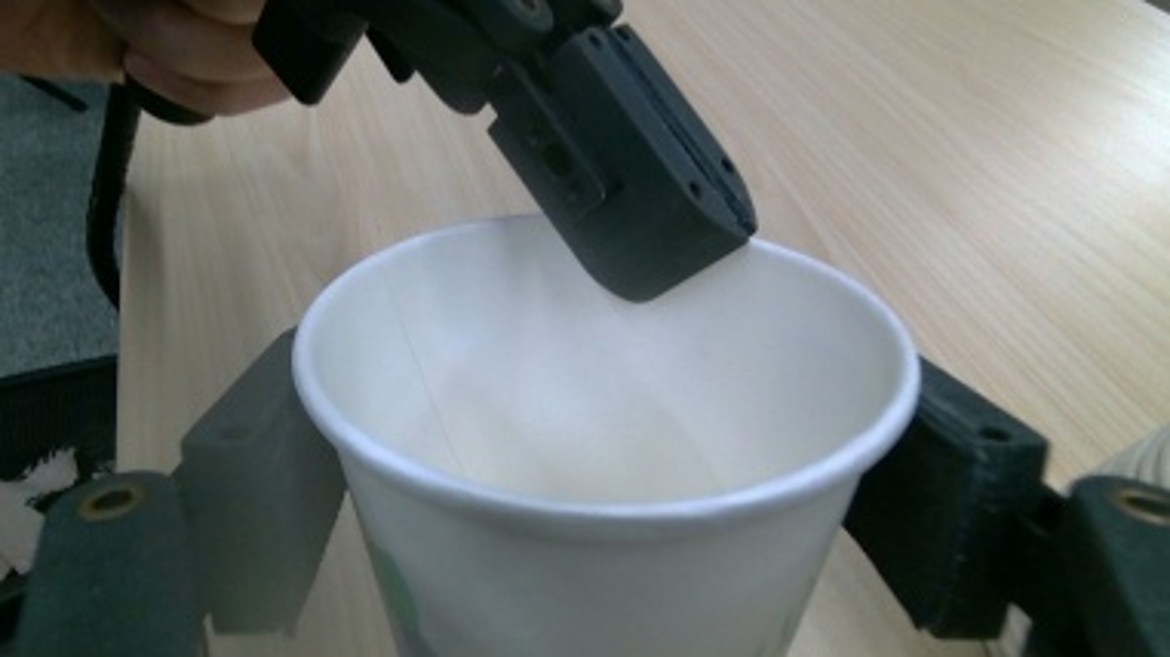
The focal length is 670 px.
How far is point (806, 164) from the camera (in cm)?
30.2
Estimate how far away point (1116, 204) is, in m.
0.29
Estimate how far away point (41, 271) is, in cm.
130.0
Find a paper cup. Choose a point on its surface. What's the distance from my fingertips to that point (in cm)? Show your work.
Where the fingertips would meet: pixel (570, 354), depth ≈ 11.2 cm
Paper cup: pixel (606, 455), depth ≈ 11.1 cm
Forward = object depth - fingertip depth = 11.1 - 11.2 = -0.1 cm
Right of the fingertips ≈ 0.6 cm
Down from the fingertips ≈ 1.7 cm
Distance = sqrt(forward^2 + right^2 + down^2) = sqrt((-0.1)^2 + 0.6^2 + 1.7^2) = 1.8 cm
